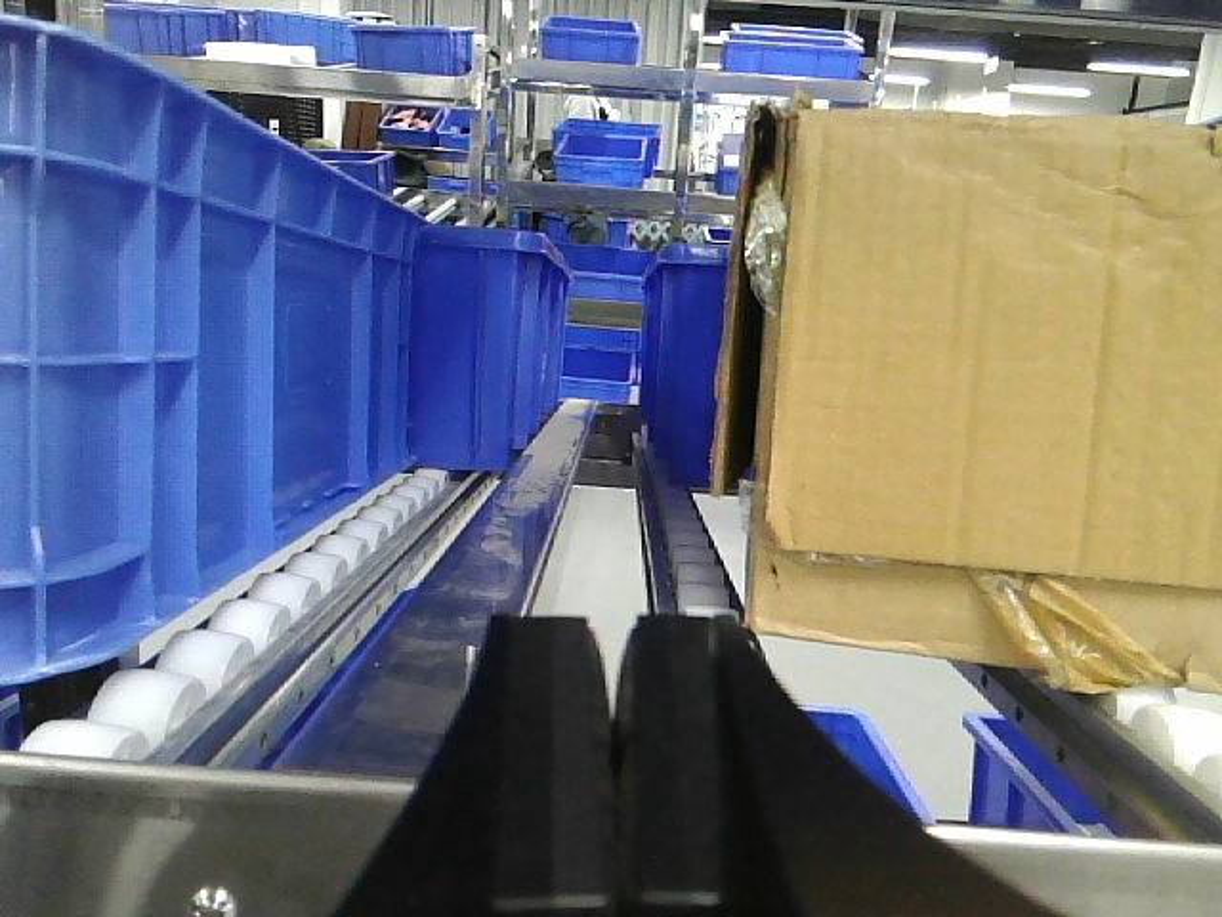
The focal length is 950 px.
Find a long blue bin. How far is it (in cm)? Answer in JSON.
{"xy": [191, 363], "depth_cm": 29.4}
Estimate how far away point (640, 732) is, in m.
0.087
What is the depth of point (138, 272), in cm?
26.2
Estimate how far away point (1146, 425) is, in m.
0.319
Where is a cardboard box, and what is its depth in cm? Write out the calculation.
Position in the image: (986, 342)
Opposite edges: (962, 660), (993, 116)
Apparent size = √((993 - 962)² + (660 - 116)²) = 545 px
Physical size ≈ 18.6 cm
Depth = focal length × physical size / apparent size = 950 × 18.6 / 545 = 32.4 cm
